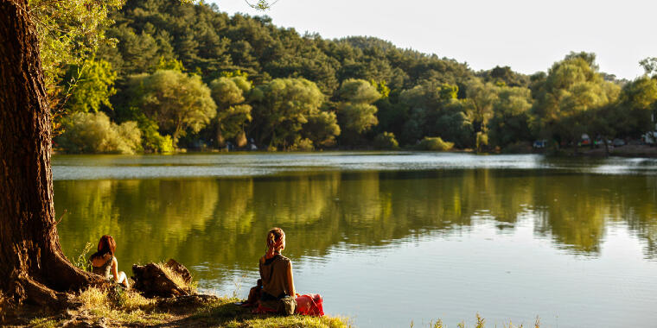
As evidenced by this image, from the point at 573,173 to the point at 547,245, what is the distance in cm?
2988

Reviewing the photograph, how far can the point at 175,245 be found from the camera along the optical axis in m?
14.1

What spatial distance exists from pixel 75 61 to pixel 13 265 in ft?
28.2

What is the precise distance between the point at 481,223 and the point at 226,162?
43531 mm

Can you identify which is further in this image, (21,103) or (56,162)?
(56,162)

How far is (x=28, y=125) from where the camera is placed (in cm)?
710

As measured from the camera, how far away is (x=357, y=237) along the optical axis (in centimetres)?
1545

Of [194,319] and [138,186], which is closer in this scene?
[194,319]

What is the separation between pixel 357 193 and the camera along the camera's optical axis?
2736 centimetres

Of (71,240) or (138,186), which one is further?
(138,186)

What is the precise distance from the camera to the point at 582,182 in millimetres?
33469

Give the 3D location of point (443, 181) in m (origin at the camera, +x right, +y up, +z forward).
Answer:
(6.29, -0.97, 34.62)

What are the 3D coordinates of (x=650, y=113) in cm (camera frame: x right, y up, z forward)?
(3628, 570, 7156)

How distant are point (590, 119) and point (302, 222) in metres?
62.6

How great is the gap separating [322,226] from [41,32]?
8.72 m

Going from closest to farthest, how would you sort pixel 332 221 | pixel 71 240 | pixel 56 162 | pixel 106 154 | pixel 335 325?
pixel 335 325 → pixel 71 240 → pixel 332 221 → pixel 56 162 → pixel 106 154

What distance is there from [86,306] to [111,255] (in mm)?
1310

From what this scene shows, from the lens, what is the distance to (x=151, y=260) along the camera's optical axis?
12.4 m

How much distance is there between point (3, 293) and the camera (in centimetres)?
693

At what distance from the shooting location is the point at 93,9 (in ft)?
42.3

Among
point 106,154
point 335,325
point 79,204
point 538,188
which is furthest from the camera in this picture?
point 106,154

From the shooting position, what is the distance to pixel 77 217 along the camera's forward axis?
18938mm

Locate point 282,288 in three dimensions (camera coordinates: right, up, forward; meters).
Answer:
(-0.51, -1.39, 7.05)
